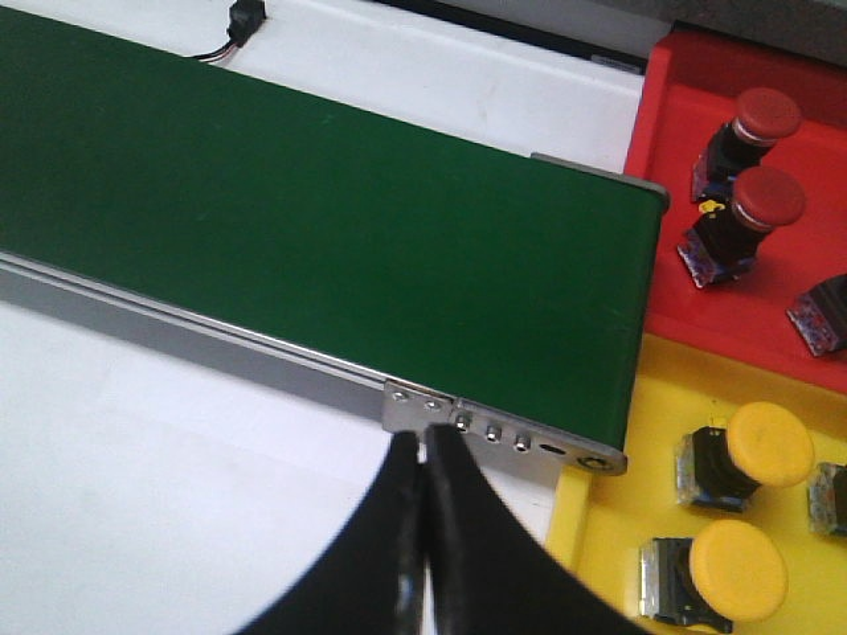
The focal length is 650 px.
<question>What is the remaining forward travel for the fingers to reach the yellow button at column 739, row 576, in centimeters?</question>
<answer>approximately 10.7 cm</answer>
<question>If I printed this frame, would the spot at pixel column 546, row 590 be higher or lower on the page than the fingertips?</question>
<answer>lower</answer>
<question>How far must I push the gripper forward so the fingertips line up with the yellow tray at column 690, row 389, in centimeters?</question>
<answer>approximately 23.6 cm</answer>
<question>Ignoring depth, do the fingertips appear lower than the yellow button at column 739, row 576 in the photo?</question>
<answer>no</answer>
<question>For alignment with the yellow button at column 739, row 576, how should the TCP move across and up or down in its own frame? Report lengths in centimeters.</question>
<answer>right by 12.2 cm, then down by 12.1 cm</answer>
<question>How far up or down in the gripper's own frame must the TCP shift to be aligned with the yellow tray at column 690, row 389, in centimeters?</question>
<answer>down by 10.7 cm</answer>
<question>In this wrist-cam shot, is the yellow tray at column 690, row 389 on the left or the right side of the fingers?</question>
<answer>right</answer>
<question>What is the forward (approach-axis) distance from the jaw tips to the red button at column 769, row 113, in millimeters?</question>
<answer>approximately 295 mm</answer>
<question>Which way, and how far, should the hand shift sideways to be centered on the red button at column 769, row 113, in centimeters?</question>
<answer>right by 19.6 cm</answer>
